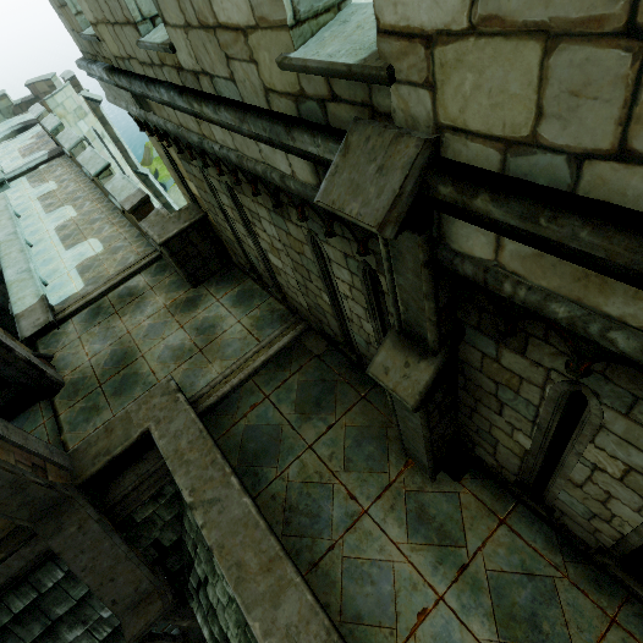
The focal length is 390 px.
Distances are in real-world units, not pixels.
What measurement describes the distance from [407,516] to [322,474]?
1361mm

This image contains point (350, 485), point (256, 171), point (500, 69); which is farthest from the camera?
point (350, 485)

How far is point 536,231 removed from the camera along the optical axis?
1.77 metres

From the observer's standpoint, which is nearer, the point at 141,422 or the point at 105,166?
the point at 141,422

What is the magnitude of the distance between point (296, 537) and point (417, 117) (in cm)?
548

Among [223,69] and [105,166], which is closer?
[223,69]

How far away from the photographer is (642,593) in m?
3.89

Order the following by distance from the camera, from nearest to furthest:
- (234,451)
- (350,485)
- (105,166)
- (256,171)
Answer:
(256,171)
(350,485)
(234,451)
(105,166)

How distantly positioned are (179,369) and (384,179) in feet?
22.8

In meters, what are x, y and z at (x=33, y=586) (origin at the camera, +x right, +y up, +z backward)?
(-4.51, -4.14, -6.38)

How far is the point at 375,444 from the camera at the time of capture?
611cm

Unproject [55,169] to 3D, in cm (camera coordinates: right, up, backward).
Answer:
(-1279, 735, -1870)

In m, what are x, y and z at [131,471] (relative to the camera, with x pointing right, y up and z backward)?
(-3.28, -2.57, -6.92)

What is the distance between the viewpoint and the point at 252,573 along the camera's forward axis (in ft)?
15.9

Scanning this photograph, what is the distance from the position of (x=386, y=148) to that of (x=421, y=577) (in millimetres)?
5031

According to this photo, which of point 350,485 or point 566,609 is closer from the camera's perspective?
point 566,609

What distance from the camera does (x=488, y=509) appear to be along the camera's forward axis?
5.19 meters

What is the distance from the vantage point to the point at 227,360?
7877mm

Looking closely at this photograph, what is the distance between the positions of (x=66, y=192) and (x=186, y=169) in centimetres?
1220

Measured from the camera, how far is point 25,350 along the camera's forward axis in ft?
26.4

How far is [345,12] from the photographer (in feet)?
8.27

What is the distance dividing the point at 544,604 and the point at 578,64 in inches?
212

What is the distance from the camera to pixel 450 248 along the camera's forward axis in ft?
8.44
